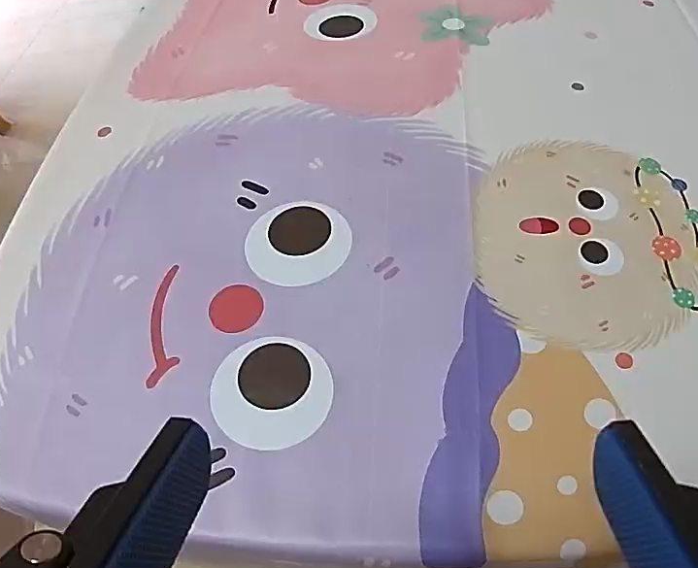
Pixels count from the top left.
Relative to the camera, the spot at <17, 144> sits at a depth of 150.1 centimetres.
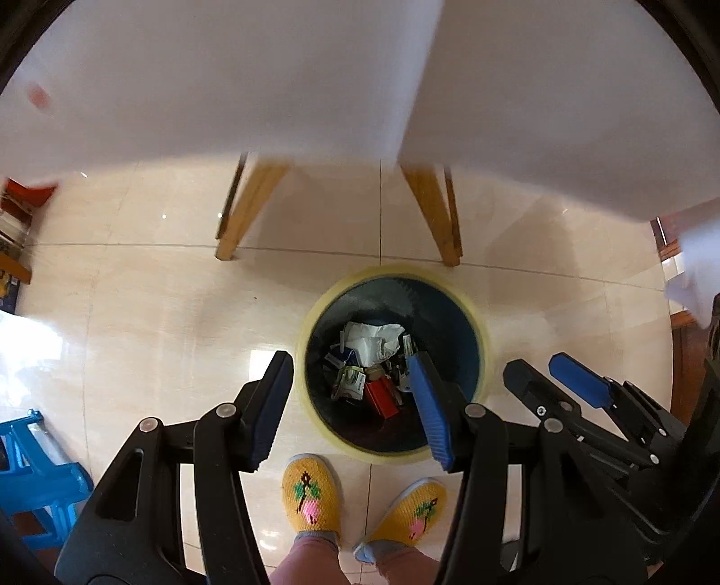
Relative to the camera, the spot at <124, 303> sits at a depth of 38.3 centimetres.
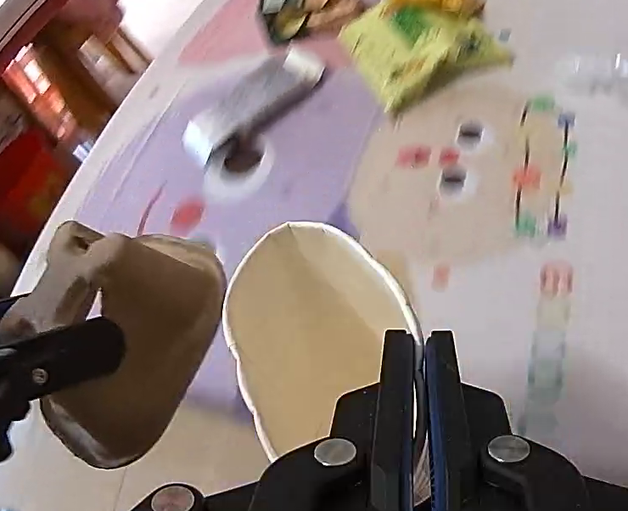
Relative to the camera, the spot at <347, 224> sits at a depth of 36.1 centimetres.
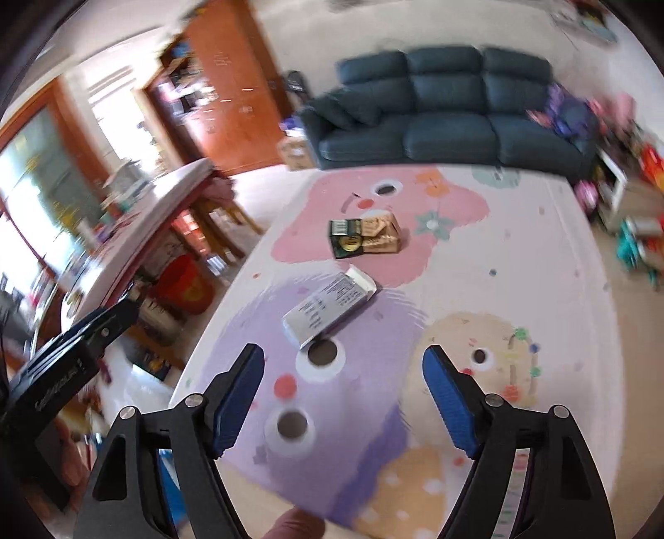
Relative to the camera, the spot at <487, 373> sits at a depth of 24.8 centimetres.
